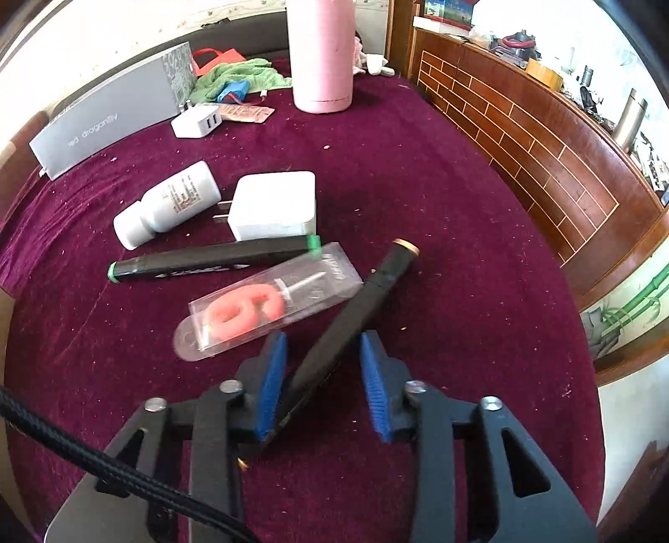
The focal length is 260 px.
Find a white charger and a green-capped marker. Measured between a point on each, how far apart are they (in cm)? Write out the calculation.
White charger: pixel (274, 207), depth ≈ 14.4 cm
Green-capped marker: pixel (209, 261), depth ≈ 13.8 cm
Offset across the image ≈ 4.9 cm
Depth offset = 14.4 - 13.8 = 0.6 cm
Distance = sqrt(offset across the image^2 + depth offset^2) = sqrt(4.9^2 + 0.6^2) = 4.9 cm
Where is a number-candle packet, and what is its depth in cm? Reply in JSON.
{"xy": [268, 305], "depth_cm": 12.5}
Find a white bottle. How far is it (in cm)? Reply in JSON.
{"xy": [167, 205], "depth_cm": 14.5}
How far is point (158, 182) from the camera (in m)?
0.20
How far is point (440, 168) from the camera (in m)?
0.19
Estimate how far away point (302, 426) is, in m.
0.11
